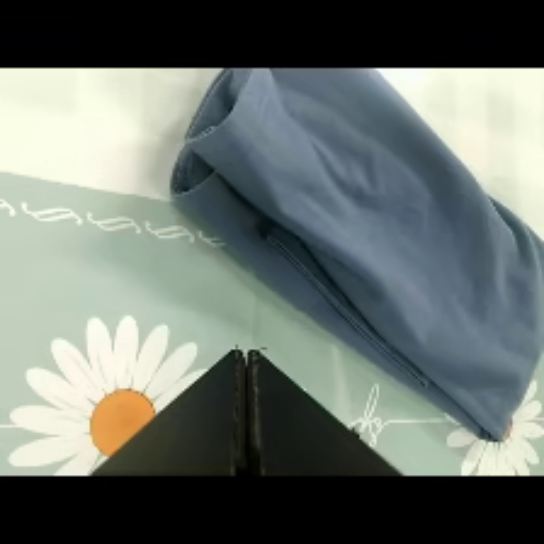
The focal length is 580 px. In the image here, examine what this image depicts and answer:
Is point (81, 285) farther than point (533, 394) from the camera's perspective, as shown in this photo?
No

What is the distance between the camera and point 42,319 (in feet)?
1.012

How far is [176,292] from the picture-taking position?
0.349m

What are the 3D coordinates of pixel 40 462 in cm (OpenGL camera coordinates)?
(-10.9, -9.3, -29.8)

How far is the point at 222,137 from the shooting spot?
0.334 metres

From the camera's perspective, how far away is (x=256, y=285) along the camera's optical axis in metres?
0.377

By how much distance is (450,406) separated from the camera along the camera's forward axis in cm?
44.9

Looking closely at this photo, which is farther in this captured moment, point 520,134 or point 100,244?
point 520,134

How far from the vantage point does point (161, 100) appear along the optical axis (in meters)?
0.359

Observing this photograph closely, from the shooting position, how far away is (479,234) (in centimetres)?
44.4

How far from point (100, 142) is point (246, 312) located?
0.135m

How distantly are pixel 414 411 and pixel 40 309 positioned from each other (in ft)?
0.899

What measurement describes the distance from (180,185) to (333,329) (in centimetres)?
14.3

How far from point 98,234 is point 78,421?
0.339 feet

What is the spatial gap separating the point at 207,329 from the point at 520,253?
0.278 m

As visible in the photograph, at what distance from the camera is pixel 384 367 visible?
42.3 centimetres

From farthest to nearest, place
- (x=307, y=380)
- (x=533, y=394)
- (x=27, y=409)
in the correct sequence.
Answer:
1. (x=533, y=394)
2. (x=307, y=380)
3. (x=27, y=409)

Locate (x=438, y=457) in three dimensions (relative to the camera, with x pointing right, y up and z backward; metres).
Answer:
(0.138, -0.132, -0.437)

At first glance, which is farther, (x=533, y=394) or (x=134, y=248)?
(x=533, y=394)

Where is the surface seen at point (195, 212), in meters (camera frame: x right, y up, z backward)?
(-0.036, 0.043, -0.362)

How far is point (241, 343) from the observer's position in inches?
14.43

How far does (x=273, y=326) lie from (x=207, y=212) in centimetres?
8.5

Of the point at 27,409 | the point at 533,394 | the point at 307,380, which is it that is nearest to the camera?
the point at 27,409
